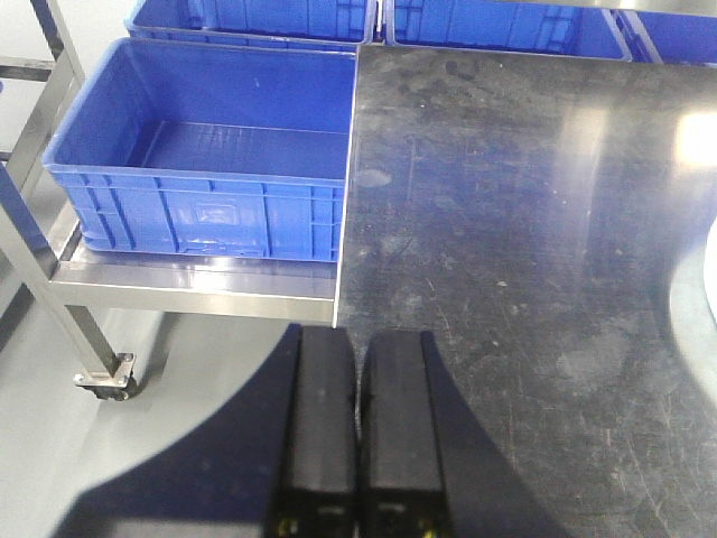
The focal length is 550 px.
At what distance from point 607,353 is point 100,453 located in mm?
1026

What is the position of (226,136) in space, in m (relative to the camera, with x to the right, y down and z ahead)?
(-0.208, -0.199, 1.013)

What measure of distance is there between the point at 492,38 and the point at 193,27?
0.59m

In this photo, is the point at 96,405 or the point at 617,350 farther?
the point at 96,405

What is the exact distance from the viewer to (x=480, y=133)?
1.333 ft

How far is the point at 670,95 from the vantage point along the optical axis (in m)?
0.44

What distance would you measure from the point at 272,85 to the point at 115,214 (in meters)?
0.36

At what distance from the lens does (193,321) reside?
125.3 centimetres

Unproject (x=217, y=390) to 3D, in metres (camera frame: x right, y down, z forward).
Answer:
(-0.253, 0.300, 1.143)

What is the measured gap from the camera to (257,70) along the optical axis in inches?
37.05

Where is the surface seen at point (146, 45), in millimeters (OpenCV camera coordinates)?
(-317, -326, 910)

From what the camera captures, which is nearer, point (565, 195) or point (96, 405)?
point (565, 195)

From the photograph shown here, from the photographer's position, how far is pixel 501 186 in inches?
14.59

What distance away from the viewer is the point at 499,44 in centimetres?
104.4

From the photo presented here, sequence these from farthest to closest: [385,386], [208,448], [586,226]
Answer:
[586,226] > [385,386] > [208,448]

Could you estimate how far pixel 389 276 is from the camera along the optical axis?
32.1cm

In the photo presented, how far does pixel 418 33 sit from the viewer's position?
1027 mm

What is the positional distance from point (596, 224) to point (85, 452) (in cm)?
103.9

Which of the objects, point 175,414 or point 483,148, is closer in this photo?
point 483,148

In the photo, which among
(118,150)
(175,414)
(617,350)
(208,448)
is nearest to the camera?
(208,448)

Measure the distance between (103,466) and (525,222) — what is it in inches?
38.71

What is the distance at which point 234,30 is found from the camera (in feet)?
3.69

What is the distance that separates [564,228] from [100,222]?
0.64 metres
